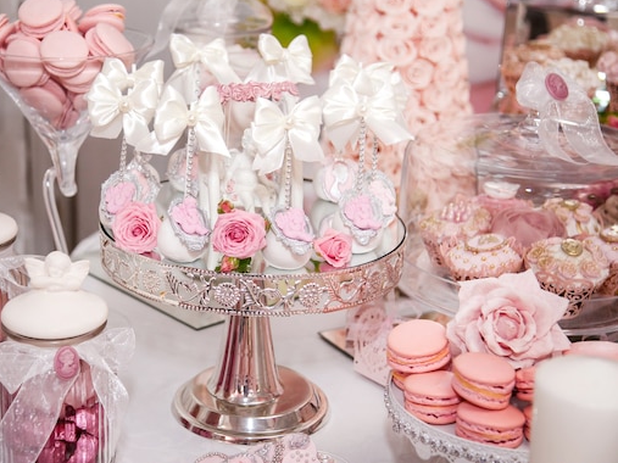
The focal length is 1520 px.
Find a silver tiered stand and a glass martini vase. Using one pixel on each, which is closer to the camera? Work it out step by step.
Silver tiered stand: at (249, 339), depth: about 134.2 cm
Glass martini vase: at (54, 110), depth: about 153.5 cm
Comparison: 134.2 < 153.5
Closer: silver tiered stand
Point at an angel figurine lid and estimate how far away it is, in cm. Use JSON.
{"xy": [55, 302], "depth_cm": 120.4}
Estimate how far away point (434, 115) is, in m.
1.60
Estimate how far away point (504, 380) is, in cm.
116.5
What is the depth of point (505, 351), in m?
1.21
